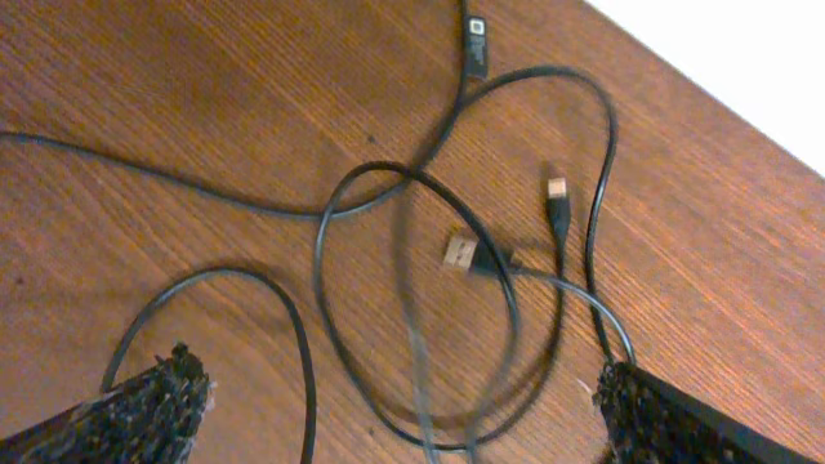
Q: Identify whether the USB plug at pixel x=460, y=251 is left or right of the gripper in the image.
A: right
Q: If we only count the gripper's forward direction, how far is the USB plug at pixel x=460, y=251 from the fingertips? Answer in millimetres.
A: approximately 109 mm
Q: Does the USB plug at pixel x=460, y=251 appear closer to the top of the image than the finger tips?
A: yep
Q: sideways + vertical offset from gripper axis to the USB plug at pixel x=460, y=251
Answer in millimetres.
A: 24 mm to the right, 26 mm down
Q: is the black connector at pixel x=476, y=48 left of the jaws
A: nope
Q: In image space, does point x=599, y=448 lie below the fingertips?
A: yep
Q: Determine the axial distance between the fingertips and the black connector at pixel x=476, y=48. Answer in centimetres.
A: approximately 17.1 cm
